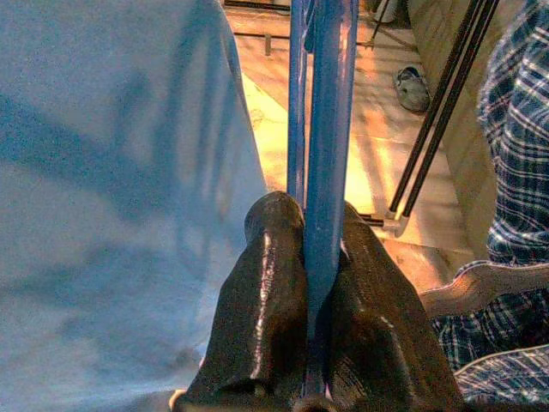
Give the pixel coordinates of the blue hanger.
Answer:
(328, 129)

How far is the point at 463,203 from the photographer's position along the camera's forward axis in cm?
84.6

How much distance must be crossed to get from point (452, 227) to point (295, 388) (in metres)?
0.94

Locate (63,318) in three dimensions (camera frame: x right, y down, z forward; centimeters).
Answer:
(-11.8, 6.5, 18.8)

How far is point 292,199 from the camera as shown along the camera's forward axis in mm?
84

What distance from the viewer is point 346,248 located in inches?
2.67

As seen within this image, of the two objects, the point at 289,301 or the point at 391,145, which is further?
the point at 391,145

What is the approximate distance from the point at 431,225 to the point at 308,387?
90.4 centimetres

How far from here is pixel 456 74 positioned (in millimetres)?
586

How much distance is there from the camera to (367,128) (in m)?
0.96

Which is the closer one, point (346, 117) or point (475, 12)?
point (346, 117)

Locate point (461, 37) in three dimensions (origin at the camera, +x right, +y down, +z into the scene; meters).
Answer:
(0.301, -0.268, 0.560)

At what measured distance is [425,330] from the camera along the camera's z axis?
0.189 feet

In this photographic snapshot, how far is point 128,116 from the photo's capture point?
17.0cm

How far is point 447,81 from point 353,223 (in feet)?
2.10

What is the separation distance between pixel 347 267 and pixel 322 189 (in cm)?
1.6

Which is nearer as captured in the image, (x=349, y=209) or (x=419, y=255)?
(x=349, y=209)

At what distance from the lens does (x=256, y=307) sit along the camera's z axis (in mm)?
57
